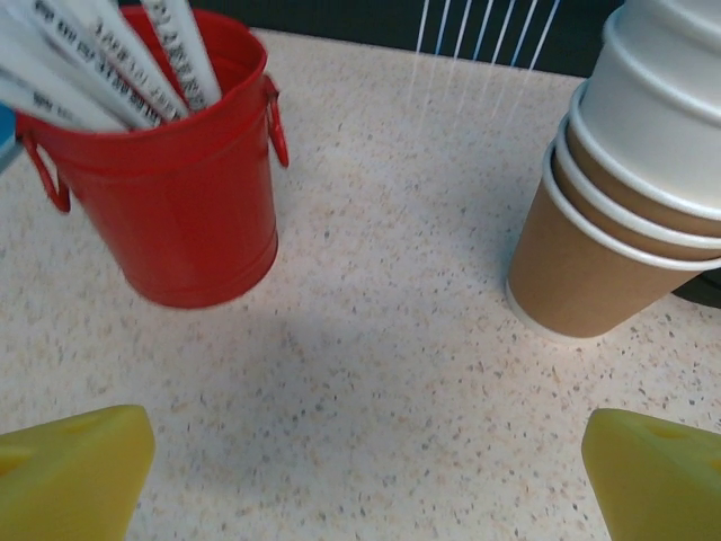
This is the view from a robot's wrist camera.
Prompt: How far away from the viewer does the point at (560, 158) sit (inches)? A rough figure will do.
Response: 7in.

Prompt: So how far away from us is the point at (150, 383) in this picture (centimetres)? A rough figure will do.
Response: 21cm.

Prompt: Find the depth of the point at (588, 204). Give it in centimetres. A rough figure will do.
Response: 17cm.

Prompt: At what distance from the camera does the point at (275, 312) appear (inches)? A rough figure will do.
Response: 9in.

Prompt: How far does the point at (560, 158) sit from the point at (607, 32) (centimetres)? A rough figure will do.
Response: 5cm.

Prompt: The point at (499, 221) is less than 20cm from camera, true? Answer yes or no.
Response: No.

